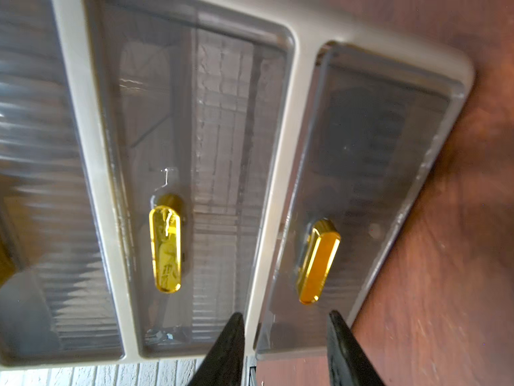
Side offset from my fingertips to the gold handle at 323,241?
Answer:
The left/right displacement of the gold handle at 323,241 relative to the tool tip is 0.017 m right.
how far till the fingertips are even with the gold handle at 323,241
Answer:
Along where the gripper points, the separation between its tips and the gold handle at 323,241 is 0.029 m.
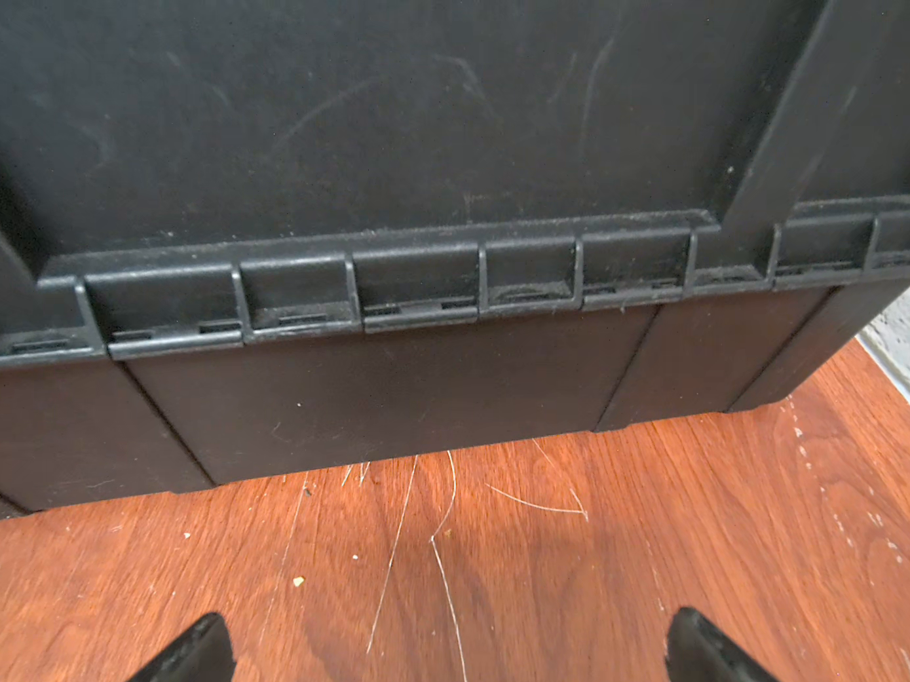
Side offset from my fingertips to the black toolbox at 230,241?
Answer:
The left/right displacement of the black toolbox relative to the tool tip is 0.052 m left.
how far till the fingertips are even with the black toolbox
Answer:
Along where the gripper points, the separation between its tips and the black toolbox is 0.040 m.
